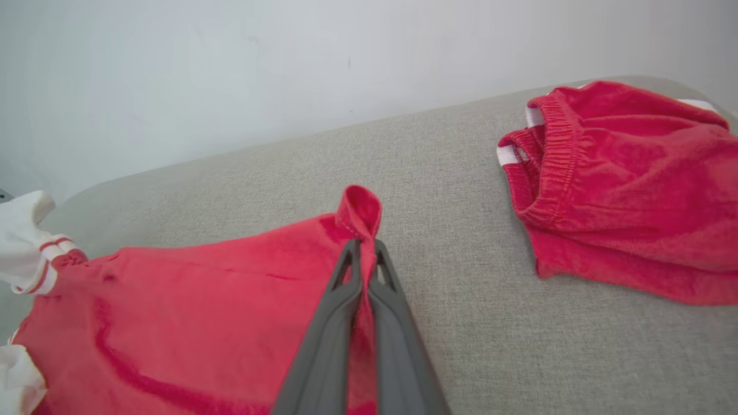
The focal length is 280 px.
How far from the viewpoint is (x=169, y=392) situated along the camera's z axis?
191 mm

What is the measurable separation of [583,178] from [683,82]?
2.094 ft

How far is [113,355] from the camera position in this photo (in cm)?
22.1

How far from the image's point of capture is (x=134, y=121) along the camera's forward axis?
72.6cm

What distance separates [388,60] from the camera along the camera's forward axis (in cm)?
54.6

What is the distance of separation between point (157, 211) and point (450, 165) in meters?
0.368

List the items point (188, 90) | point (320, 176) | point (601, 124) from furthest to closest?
point (188, 90), point (320, 176), point (601, 124)

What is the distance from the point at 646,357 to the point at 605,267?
0.048 meters

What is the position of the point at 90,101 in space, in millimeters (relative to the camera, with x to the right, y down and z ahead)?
(-704, -264, 687)

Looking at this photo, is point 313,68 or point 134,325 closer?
point 134,325

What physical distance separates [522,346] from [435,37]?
51.8cm

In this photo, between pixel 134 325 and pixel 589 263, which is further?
pixel 134 325

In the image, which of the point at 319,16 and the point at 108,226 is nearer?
the point at 108,226

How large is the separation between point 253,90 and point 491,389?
67.0cm

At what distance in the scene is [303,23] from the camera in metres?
0.510

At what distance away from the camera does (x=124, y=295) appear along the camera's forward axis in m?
0.250

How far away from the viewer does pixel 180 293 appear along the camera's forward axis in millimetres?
236

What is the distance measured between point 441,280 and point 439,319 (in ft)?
0.085

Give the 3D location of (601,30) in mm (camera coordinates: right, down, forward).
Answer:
(397, -300, 468)

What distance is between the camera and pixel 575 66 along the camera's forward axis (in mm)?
520

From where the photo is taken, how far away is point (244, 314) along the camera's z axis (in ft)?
0.679

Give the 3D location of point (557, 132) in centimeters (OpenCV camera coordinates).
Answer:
(11.9, -4.6, 17.7)

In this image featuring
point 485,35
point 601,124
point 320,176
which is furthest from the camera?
point 485,35
